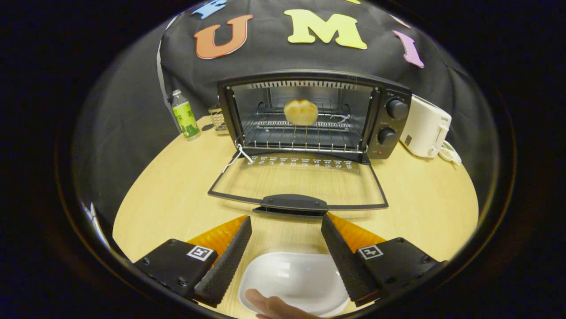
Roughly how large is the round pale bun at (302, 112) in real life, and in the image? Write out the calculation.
True span ≈ 6.7 cm
Endpoints: (283, 112), (318, 112)
Span in the image = 318 - 283 = 35 px
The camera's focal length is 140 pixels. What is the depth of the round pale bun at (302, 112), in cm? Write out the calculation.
Depth = focal length · true span / span in the image = 140 · 6.7 / 35 = 26.8 cm
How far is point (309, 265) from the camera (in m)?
0.130
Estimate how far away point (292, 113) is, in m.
0.260
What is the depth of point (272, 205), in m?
0.164
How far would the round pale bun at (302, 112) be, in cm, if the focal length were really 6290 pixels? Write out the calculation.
Depth = focal length · true span / span in the image = 6290 · 6.7 / 35 = 1204.1 cm
